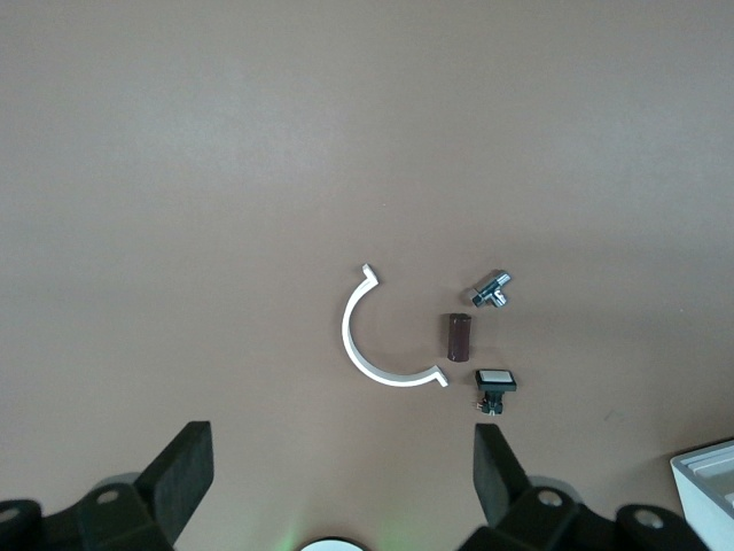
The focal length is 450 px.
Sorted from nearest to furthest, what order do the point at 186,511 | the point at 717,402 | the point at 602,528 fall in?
1. the point at 602,528
2. the point at 186,511
3. the point at 717,402

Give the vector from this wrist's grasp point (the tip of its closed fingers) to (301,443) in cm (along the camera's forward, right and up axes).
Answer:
(50.2, -9.4, -18.3)

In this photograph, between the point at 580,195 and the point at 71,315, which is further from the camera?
the point at 71,315

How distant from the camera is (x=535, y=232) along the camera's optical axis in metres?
0.584

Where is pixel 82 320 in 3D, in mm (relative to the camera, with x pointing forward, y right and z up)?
(640, -419, -59)

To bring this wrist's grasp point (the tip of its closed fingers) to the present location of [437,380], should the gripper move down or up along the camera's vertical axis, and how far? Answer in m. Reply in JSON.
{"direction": "down", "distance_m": 0.081}

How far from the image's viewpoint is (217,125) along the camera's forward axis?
1.879ft

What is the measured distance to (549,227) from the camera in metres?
0.582

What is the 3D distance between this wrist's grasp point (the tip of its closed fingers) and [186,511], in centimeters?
5.6

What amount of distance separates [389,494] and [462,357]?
25.6 centimetres

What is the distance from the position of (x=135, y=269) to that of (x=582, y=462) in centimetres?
70.3

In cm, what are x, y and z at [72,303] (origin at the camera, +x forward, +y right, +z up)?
(63.5, -42.9, -3.3)

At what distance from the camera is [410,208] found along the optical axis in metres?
0.585

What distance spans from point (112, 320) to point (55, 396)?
0.529 feet

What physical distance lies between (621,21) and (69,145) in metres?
0.714

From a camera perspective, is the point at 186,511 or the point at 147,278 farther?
the point at 147,278

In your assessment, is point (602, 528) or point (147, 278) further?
point (147, 278)

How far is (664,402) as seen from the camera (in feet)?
2.057

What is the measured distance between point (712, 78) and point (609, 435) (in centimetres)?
48.7

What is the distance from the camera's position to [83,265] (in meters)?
0.622

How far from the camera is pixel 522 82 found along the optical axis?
1.789ft

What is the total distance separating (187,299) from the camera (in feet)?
2.052

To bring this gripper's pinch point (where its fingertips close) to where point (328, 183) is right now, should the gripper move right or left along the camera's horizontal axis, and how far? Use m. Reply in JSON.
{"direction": "left", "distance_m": 0.045}

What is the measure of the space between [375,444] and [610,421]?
34.3 cm

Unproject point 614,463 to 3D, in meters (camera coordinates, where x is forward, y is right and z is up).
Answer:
(0.651, 0.360, -0.270)

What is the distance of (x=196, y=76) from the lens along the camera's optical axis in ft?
1.839

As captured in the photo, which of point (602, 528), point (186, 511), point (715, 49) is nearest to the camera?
point (602, 528)
